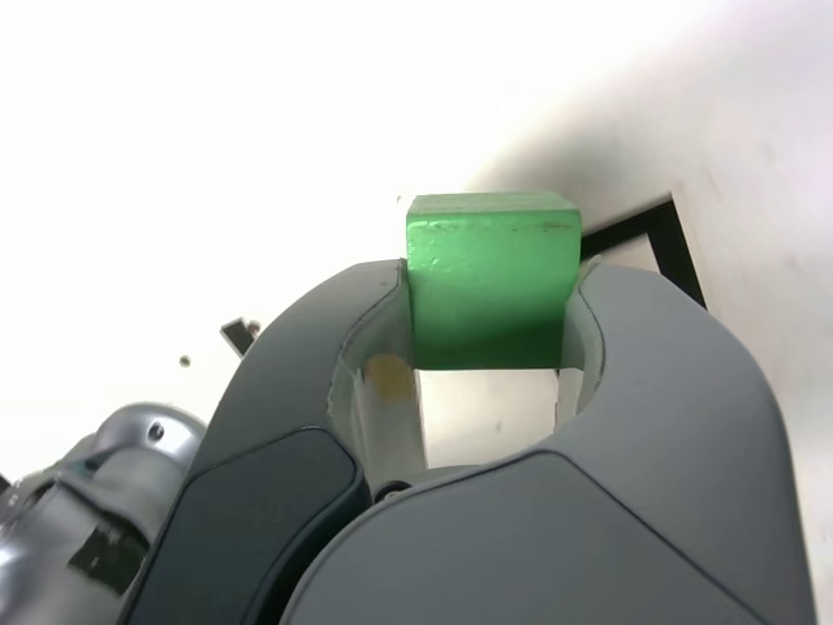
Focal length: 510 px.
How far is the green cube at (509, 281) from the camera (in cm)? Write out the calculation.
Actual span ≈ 3.5 cm
Opposite edges: (409, 281), (574, 281)
Span in the image = 574 - 409 = 165 px
Depth = focal length · actual span / span in the image = 510 · 3.5 / 165 = 10.8 cm
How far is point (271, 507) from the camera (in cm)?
6.5
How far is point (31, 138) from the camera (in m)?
0.299
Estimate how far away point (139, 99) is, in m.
0.282
